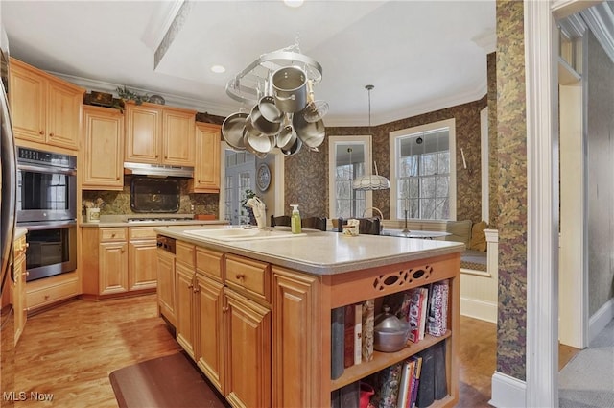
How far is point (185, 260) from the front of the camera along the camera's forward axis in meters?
2.16

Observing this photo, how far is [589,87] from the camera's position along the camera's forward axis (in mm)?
2627

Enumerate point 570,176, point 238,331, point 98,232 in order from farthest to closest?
point 98,232, point 570,176, point 238,331

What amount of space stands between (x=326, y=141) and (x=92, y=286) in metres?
4.10

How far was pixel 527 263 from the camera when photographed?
1.67 metres

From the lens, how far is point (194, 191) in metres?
4.52

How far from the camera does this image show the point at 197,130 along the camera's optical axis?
4.45m

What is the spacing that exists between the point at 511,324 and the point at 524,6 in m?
1.72

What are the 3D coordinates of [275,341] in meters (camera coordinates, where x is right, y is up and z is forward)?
(-0.13, -0.57, 1.30)

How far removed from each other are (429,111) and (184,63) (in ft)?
12.1

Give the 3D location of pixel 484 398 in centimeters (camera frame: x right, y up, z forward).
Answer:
(102, -112, 182)

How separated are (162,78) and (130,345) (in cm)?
309

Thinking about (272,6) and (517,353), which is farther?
(272,6)

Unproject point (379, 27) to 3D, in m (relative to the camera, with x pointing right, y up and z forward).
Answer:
(0.65, 1.59, 2.83)

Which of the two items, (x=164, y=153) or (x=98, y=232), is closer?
(x=98, y=232)

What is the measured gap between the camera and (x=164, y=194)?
4.50m

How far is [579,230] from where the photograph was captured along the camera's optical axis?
2463mm

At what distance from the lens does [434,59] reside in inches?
137

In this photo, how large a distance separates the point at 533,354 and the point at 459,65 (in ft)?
10.4

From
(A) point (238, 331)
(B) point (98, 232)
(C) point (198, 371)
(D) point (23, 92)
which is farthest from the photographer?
(B) point (98, 232)

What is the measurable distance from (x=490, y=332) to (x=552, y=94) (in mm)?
2057

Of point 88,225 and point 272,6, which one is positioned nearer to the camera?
point 272,6

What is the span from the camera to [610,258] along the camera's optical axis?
323 centimetres
